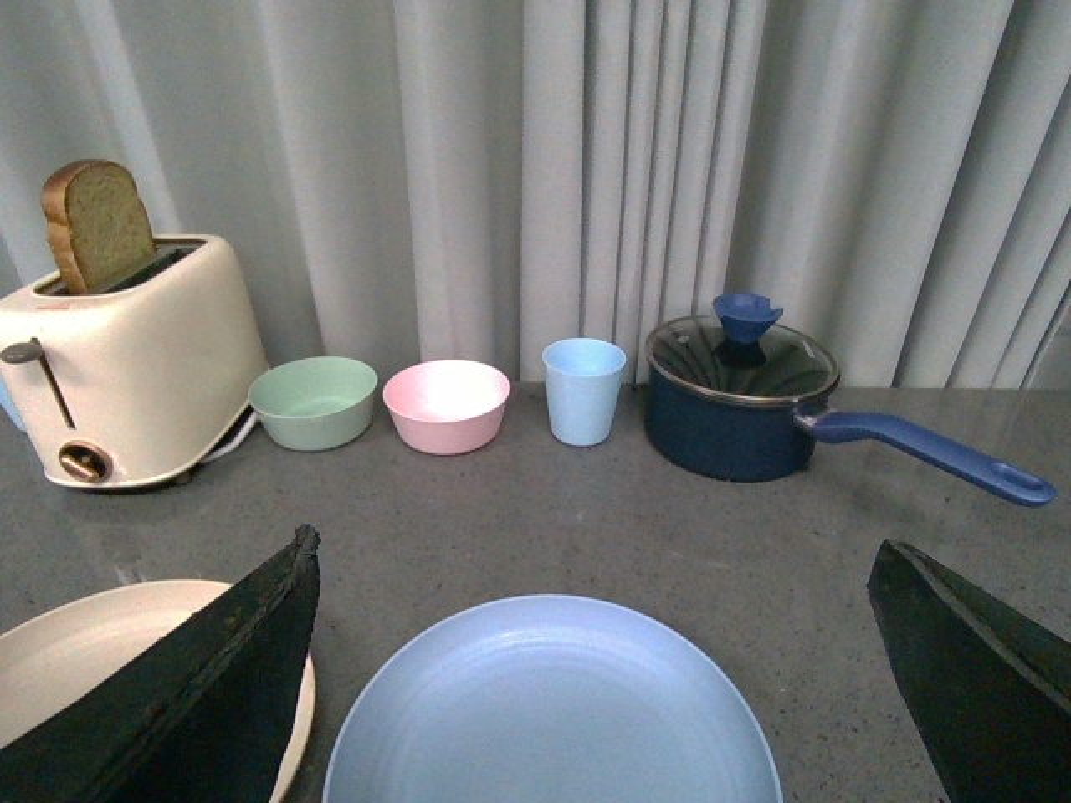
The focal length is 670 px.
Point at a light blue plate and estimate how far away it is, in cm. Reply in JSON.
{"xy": [551, 703], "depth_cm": 38.7}
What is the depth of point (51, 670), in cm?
38.7
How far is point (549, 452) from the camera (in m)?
0.61
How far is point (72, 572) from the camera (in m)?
0.47
